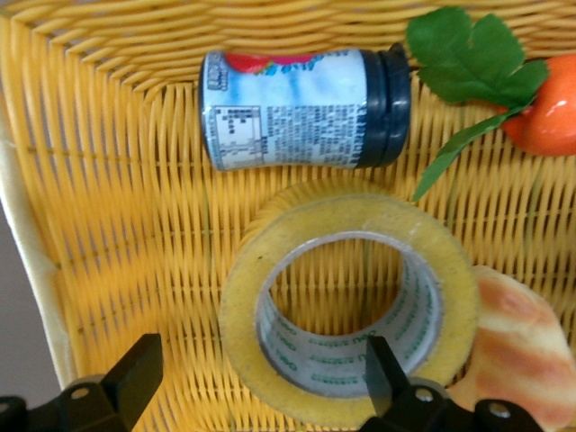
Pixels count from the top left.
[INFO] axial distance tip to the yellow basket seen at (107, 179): 0.3 inches
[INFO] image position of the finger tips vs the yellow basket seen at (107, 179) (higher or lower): lower
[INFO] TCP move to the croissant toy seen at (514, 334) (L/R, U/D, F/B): 4.8 inches to the right, then 0.0 inches up, then 0.3 inches forward
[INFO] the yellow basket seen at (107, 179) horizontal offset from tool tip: 3.0 inches to the left
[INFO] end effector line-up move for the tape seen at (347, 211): 1.3 inches to the right, then 2.5 inches up
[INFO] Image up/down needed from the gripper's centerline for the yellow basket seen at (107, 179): up
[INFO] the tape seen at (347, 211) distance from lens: 5.4 inches
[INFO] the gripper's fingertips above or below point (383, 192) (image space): below
